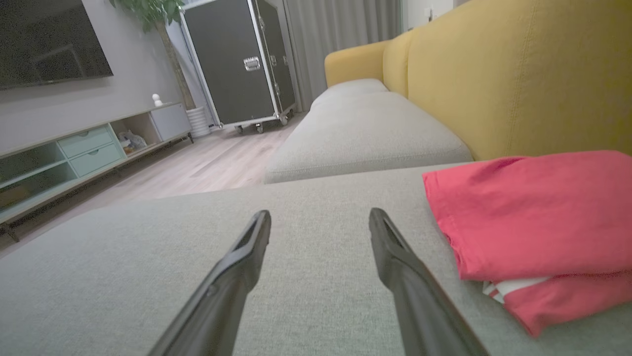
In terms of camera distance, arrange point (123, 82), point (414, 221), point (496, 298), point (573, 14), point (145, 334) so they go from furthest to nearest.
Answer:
point (123, 82) > point (573, 14) > point (414, 221) > point (145, 334) > point (496, 298)

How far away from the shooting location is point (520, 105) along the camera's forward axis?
46.8cm

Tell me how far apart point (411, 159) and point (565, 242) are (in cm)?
43.0

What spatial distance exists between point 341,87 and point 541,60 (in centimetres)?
180.8

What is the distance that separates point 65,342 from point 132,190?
78.10 inches

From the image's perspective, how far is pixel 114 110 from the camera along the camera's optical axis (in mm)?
2355

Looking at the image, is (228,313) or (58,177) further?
(58,177)

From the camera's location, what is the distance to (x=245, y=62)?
7.819 feet

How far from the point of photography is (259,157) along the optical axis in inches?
76.21

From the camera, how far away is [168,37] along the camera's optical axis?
284.8 centimetres

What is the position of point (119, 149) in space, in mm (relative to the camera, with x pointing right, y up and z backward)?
(-1688, 413, -2043)

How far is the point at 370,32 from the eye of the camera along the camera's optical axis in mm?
3048

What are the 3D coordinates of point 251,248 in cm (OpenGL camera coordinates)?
(-2.3, -1.8, -8.4)

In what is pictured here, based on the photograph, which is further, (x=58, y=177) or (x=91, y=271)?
(x=58, y=177)

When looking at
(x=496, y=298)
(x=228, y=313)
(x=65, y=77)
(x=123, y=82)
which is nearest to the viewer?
(x=228, y=313)

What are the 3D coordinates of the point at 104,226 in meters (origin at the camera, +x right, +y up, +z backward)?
(-0.383, -0.053, -0.430)

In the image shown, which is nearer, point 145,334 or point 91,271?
point 145,334

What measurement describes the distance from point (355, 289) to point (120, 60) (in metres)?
3.385

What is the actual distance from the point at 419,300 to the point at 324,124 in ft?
2.784

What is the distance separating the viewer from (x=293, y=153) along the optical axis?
2.257ft

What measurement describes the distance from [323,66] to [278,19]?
779 mm

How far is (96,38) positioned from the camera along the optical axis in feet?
7.013

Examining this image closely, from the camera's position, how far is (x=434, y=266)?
0.218 meters
